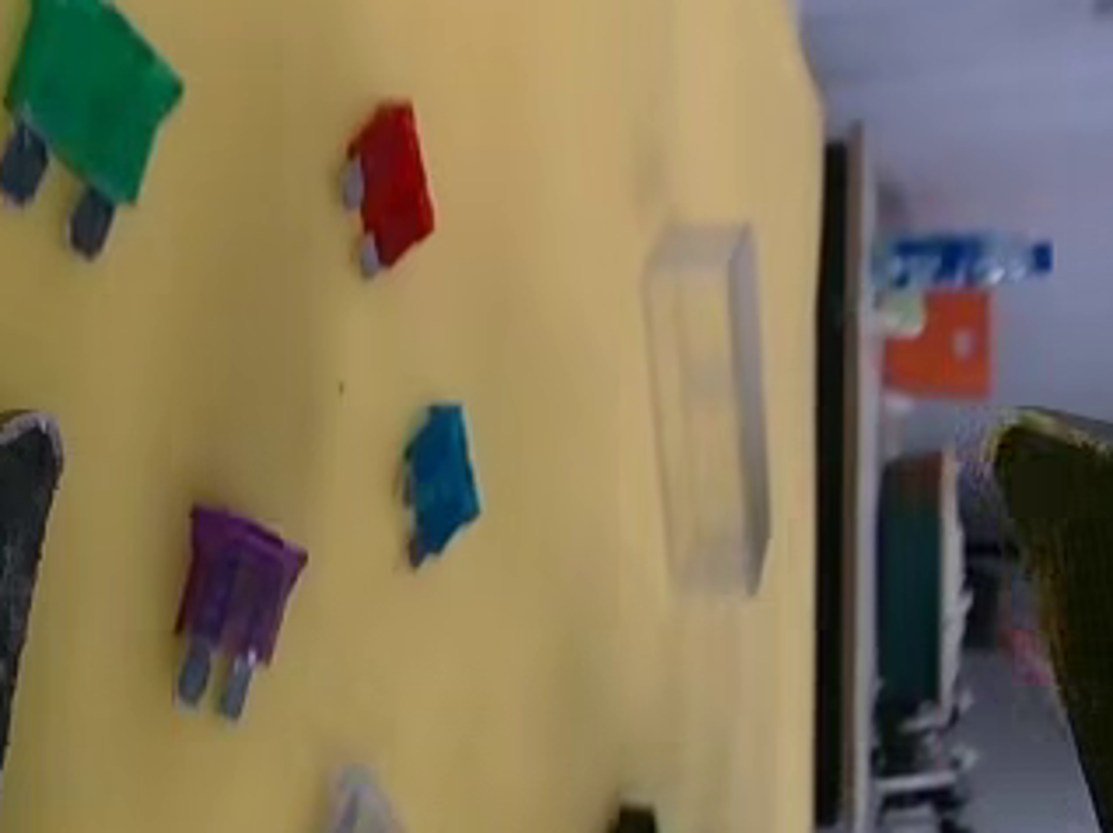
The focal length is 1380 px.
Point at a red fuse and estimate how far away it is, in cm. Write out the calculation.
Location: (386, 180)
Opposite edges: (374, 109), (403, 253)
Apparent size = √((403 - 374)² + (253 - 109)²) = 147 px
Real size ≈ 2.0 cm
Distance from the camera = focal length × real size / apparent size = 1380 × 2.0 / 147 = 18.8 cm
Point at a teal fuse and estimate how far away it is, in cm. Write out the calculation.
Location: (439, 474)
Opposite edges: (436, 403), (446, 547)
Apparent size = √((446 - 436)² + (547 - 403)²) = 144 px
Real size ≈ 2.1 cm
Distance from the camera = focal length × real size / apparent size = 1380 × 2.1 / 144 = 20.1 cm
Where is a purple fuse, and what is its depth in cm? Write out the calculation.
Location: (239, 586)
Opposite edges: (193, 703), (254, 521)
Apparent size = √((254 - 193)² + (703 - 521)²) = 192 px
Real size ≈ 1.9 cm
Distance from the camera = focal length × real size / apparent size = 1380 × 1.9 / 192 = 13.7 cm
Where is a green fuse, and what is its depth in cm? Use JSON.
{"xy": [89, 99], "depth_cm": 11.6}
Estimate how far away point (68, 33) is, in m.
0.113
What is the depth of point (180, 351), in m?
0.135
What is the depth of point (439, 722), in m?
0.204
